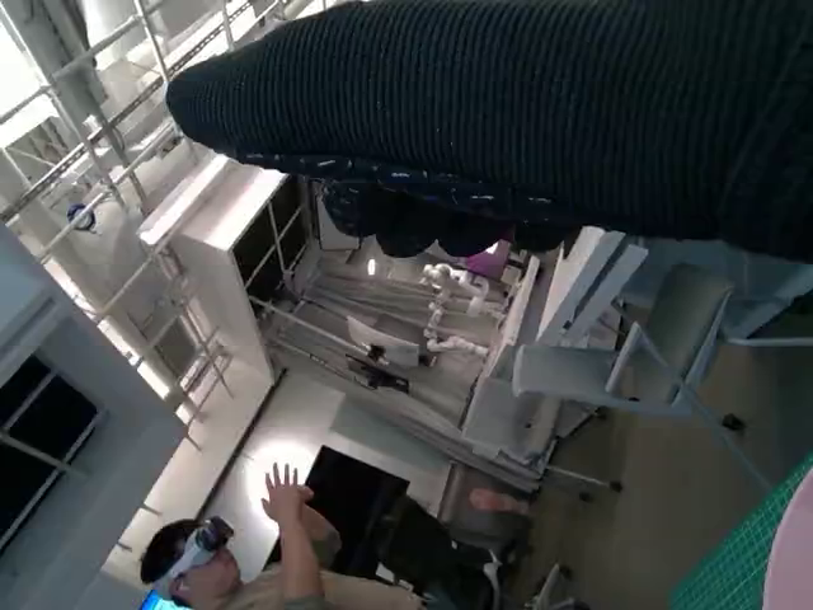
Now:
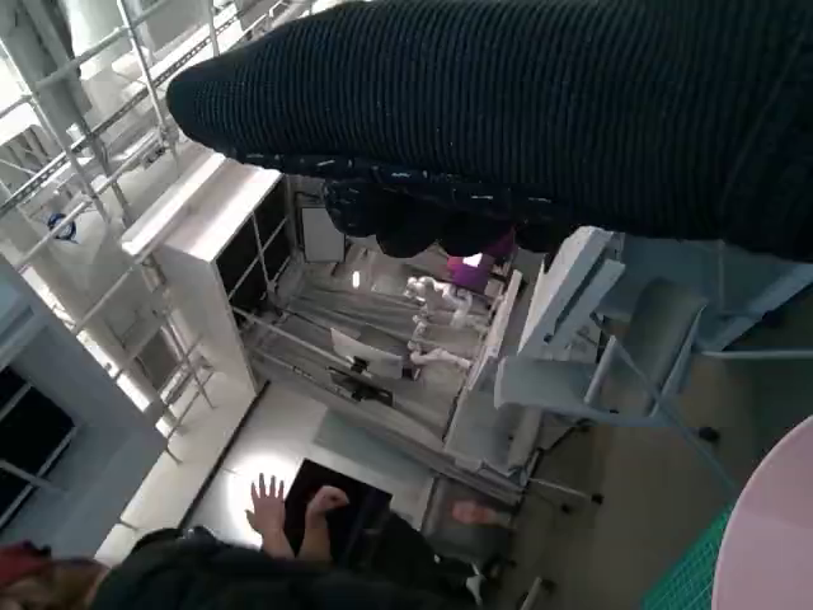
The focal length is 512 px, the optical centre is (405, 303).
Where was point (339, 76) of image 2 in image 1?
moved
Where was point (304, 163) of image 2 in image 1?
on the gripper
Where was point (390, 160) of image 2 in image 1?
on the gripper
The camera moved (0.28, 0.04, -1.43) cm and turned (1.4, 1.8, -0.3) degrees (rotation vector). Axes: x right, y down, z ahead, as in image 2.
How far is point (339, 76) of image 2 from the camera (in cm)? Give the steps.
In image 1: it moved, so can't triangulate
Depth by eye ≈ 7.8 cm
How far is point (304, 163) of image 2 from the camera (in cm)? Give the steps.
In image 1: it moves with the camera, so can't triangulate
Depth by eye ≈ 8.8 cm
